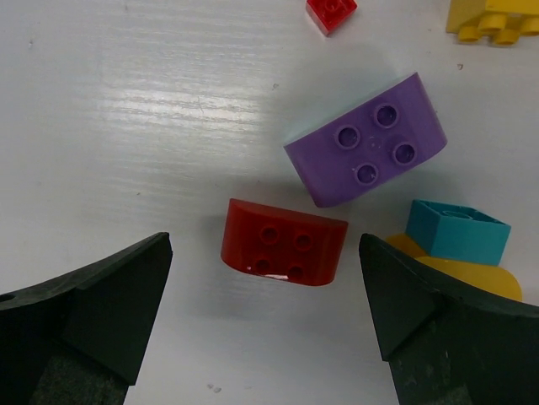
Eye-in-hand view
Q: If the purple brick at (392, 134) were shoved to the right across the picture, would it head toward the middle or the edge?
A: The edge.
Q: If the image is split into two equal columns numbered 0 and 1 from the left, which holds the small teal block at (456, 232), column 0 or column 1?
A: Column 1.
